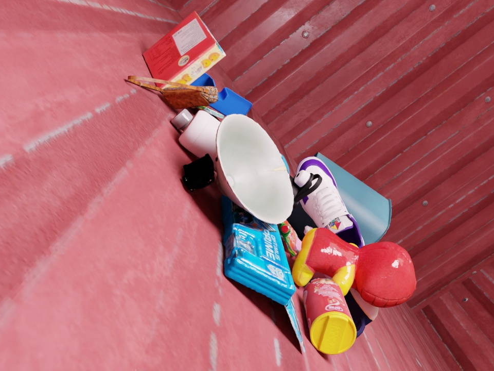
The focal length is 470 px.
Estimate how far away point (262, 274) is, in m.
0.655
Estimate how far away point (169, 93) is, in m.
0.793
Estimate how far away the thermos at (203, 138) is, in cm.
78.9
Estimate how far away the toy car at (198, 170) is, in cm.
67.3
